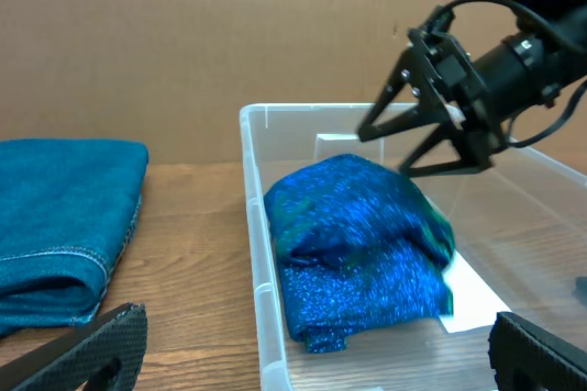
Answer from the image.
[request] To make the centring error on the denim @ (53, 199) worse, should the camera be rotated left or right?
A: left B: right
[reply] B
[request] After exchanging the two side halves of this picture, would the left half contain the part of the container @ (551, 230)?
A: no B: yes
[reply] B
